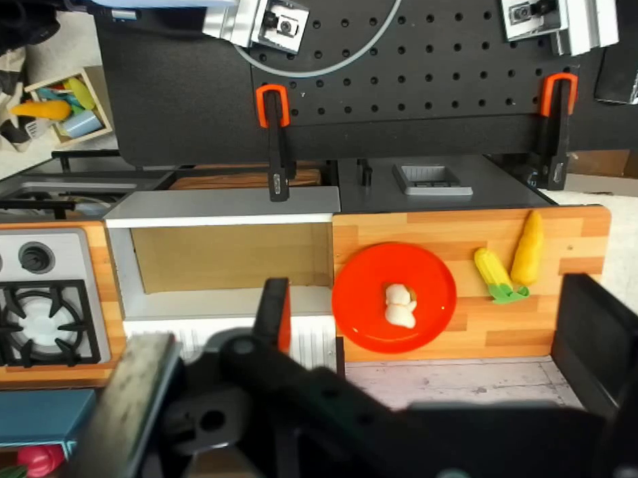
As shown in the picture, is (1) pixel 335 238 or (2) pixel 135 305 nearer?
(1) pixel 335 238

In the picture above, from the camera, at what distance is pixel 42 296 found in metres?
0.769

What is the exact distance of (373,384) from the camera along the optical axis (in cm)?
74.5

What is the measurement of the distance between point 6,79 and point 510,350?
3.938ft

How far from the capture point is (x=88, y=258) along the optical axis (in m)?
0.762

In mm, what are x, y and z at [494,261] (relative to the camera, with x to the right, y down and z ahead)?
(249, 32, 691)

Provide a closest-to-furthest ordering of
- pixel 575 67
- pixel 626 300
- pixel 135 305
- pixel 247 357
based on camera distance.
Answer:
1. pixel 247 357
2. pixel 575 67
3. pixel 135 305
4. pixel 626 300

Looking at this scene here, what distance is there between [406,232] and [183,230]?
373 millimetres

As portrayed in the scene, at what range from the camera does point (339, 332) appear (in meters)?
0.799

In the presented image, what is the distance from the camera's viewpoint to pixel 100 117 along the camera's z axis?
1.175 m

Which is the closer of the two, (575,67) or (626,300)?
(575,67)

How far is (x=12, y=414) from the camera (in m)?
0.744

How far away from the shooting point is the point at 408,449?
0.072 meters

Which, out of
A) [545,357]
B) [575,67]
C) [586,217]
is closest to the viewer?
[575,67]

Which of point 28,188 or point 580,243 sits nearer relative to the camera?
point 580,243

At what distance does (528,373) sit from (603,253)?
208mm

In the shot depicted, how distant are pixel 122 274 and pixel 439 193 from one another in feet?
1.730

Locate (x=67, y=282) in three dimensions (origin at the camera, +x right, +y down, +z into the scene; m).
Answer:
(-0.377, 0.066, 0.765)

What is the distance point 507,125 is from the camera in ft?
1.590

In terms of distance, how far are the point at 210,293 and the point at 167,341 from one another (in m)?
0.798

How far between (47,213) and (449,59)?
27.00 inches

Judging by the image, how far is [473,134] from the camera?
19.34 inches

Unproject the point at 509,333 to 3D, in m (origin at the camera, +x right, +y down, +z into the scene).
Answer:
(0.296, 0.147, 0.757)
